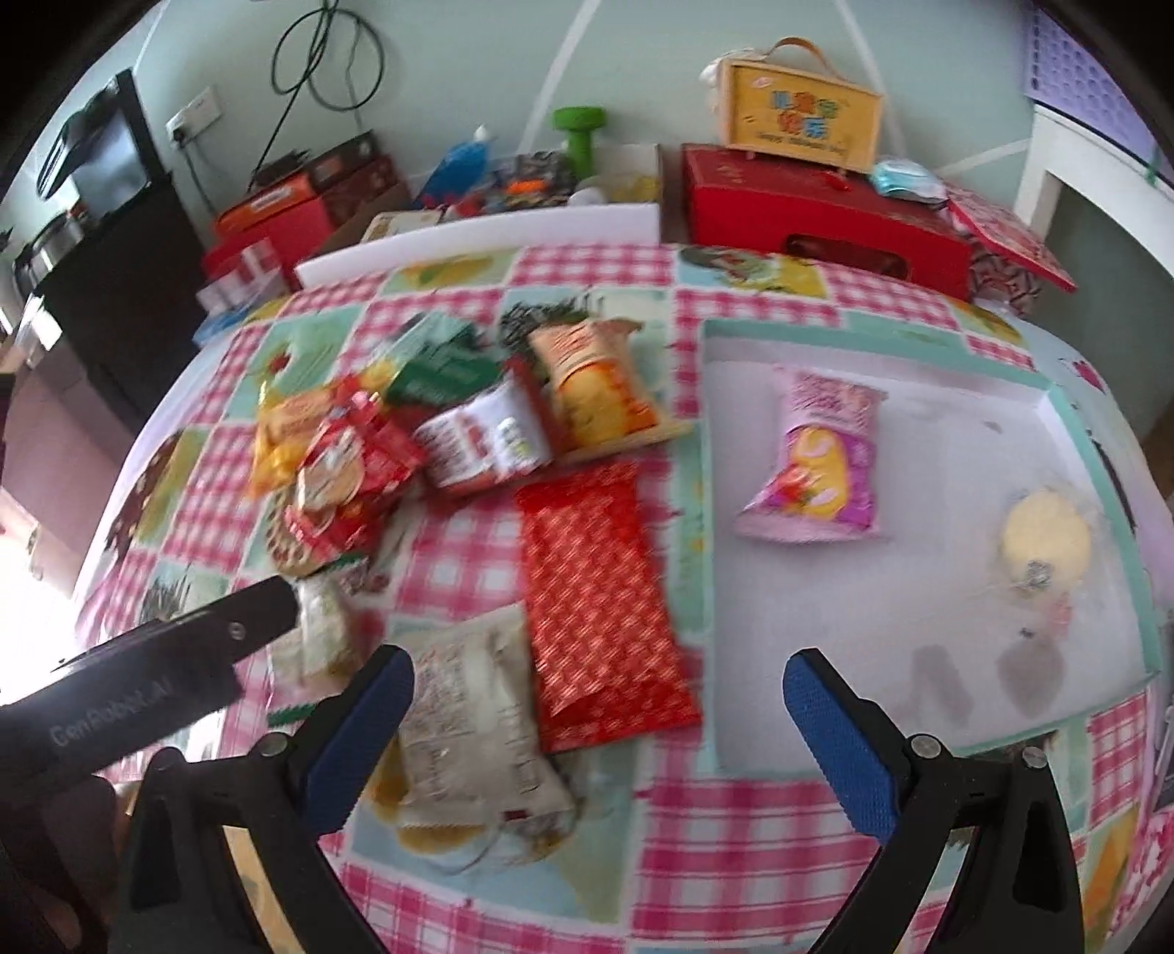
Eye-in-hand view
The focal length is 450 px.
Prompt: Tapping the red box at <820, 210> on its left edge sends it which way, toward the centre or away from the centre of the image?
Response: away from the centre

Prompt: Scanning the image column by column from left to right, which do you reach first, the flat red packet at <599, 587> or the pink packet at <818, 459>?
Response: the flat red packet

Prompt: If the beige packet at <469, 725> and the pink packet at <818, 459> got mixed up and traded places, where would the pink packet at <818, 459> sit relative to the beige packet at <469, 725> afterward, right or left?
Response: left

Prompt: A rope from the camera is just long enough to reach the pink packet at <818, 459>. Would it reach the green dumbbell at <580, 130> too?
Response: no

